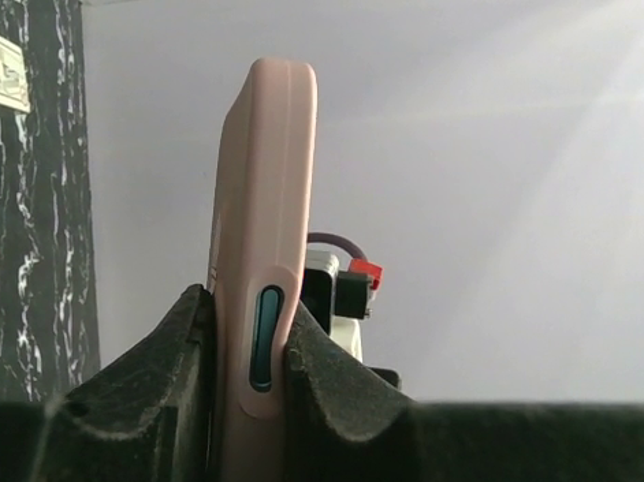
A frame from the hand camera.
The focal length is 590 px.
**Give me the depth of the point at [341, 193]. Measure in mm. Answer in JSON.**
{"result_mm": 836}

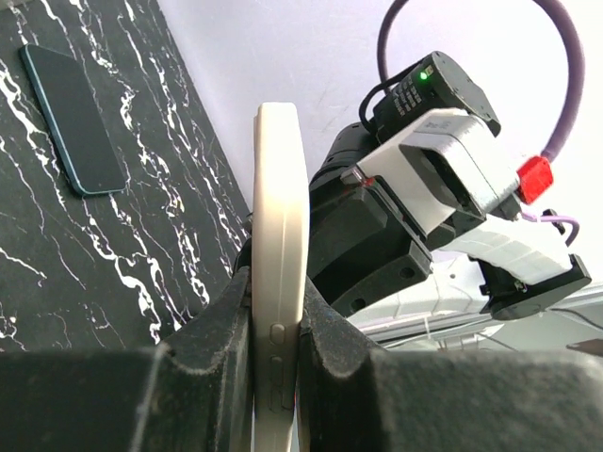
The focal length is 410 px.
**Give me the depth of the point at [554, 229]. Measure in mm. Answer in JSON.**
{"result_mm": 459}

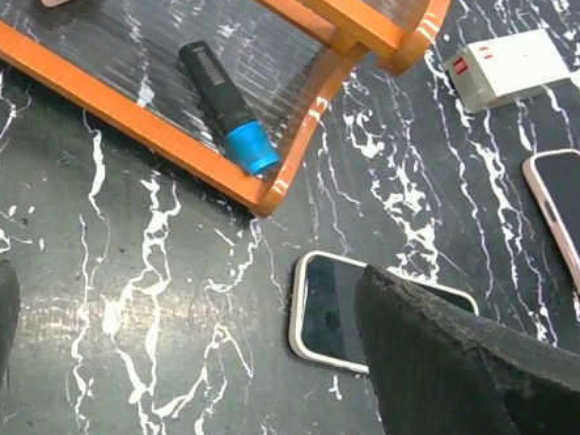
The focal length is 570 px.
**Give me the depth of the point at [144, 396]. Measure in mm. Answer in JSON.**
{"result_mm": 334}

